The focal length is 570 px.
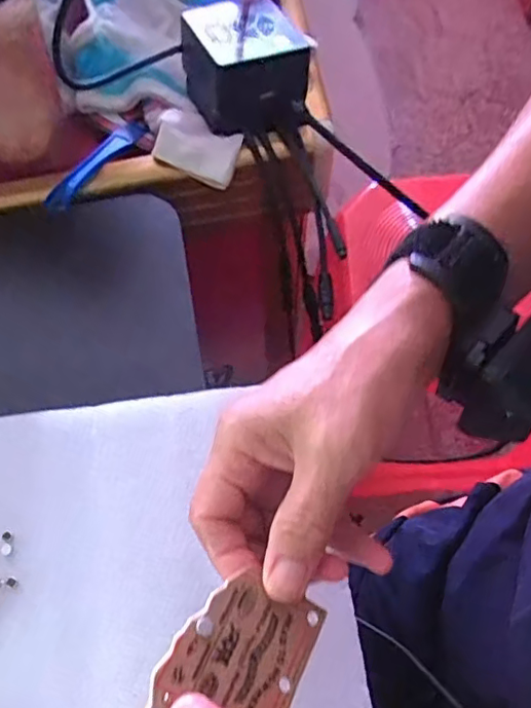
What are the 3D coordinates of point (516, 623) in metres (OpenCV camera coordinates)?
(0.154, 0.164, 0.323)

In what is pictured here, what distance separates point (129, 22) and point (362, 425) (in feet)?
1.606

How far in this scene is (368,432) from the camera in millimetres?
220

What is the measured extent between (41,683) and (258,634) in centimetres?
15.1

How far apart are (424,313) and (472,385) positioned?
0.126 ft

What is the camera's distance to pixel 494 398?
245 millimetres

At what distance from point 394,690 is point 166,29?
58.2 cm

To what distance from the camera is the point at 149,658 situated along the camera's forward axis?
0.913ft

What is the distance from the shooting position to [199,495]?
235 millimetres

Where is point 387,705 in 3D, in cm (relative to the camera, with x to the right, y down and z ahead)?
(9.7, 27.3, 39.2)

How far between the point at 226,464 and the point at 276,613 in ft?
0.213

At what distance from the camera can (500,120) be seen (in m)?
1.688

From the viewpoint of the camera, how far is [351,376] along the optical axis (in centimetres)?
22.8

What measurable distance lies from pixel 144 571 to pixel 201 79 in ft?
1.251

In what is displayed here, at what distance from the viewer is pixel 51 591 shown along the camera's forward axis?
30.0cm

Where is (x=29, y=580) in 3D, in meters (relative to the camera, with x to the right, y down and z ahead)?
(-0.137, 0.131, 0.303)

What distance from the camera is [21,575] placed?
30.4 cm

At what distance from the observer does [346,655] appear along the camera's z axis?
290mm
